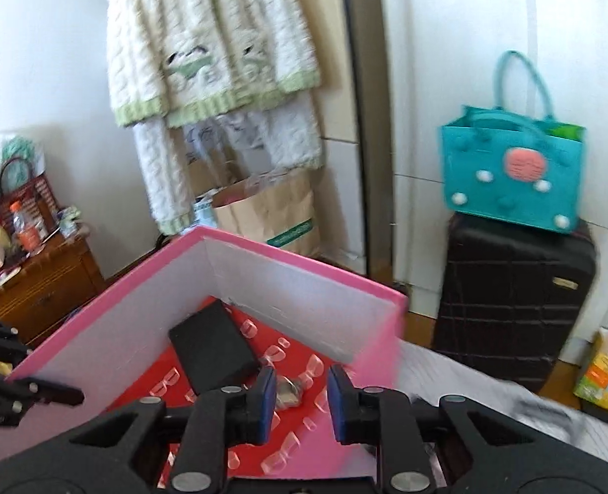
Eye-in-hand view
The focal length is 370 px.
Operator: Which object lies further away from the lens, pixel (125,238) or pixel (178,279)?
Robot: pixel (125,238)
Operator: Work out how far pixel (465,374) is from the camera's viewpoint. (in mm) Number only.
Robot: 292
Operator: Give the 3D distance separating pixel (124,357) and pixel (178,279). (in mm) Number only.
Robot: 91
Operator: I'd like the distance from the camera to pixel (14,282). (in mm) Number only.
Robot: 850
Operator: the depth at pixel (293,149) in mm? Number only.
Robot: 1212
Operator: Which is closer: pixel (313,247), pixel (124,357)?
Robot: pixel (124,357)
